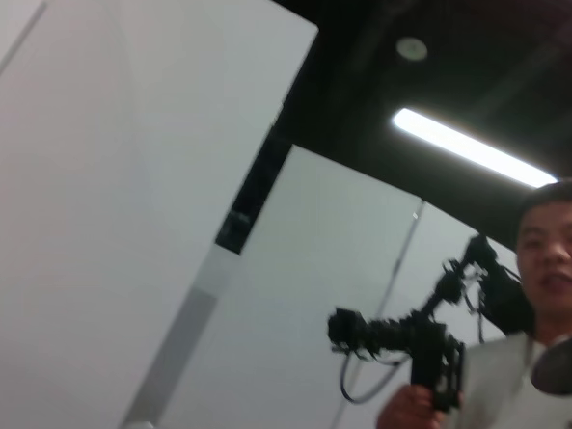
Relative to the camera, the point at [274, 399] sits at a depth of 1352 millimetres.
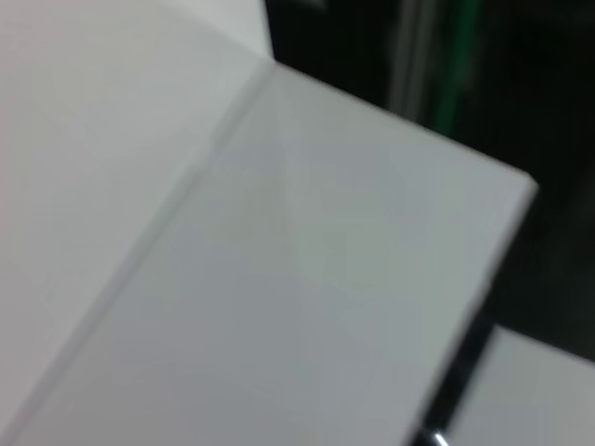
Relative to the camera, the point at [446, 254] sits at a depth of 1011 millimetres.
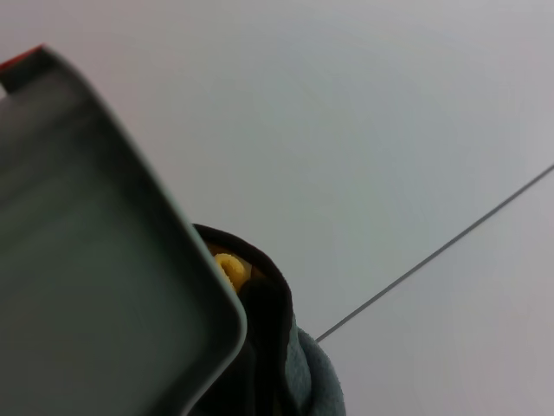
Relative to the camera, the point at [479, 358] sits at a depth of 533 millimetres.
